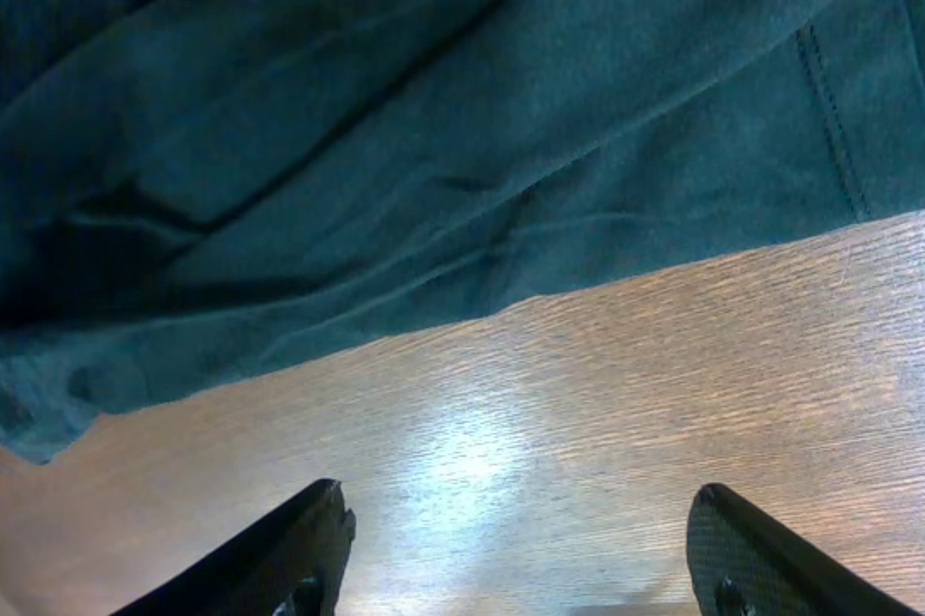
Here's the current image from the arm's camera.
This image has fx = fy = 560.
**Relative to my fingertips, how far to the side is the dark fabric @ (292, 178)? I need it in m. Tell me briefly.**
It's 0.097 m to the left.

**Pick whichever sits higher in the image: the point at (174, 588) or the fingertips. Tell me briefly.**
In the image, the fingertips appear higher than the point at (174, 588).

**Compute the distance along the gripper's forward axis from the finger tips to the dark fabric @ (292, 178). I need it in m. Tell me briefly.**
Still 0.165 m.

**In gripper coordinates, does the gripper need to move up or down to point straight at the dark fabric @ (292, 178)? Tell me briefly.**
It's up.

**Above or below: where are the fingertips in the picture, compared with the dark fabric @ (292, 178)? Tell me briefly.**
In the picture, the fingertips are below the dark fabric @ (292, 178).

